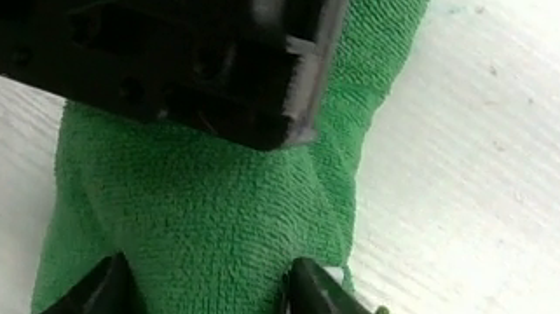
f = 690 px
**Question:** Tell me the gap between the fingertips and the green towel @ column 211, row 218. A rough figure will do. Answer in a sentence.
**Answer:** It's 2 cm.

